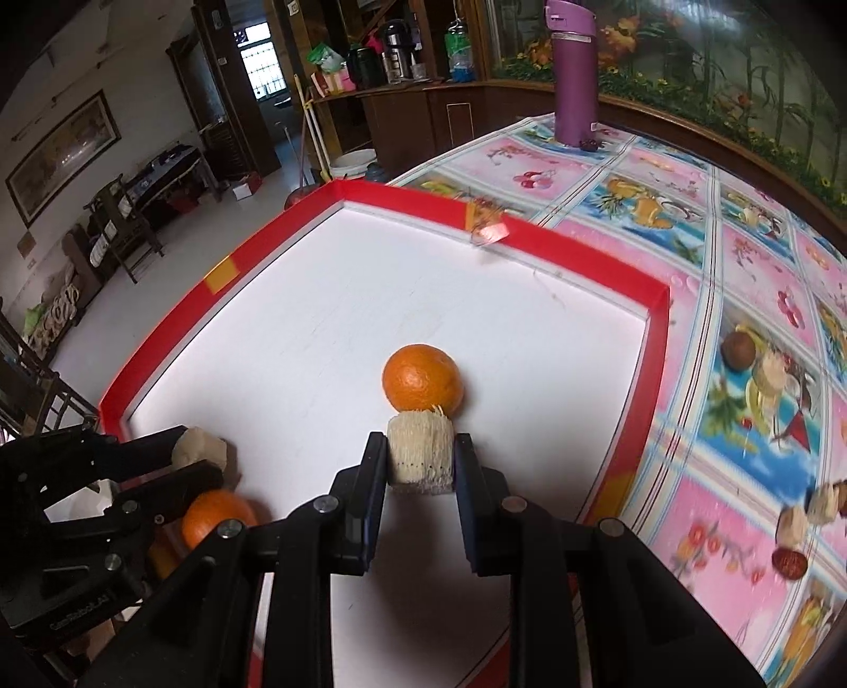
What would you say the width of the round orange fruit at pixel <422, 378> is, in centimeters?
3.1 centimeters or so.
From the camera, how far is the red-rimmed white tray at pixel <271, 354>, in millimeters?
Its depth is about 171 millimeters.
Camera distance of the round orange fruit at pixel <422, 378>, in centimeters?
About 11.5 centimeters from the camera.
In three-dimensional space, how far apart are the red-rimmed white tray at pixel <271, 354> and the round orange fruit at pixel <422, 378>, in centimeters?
I'd say 10.2 centimeters.
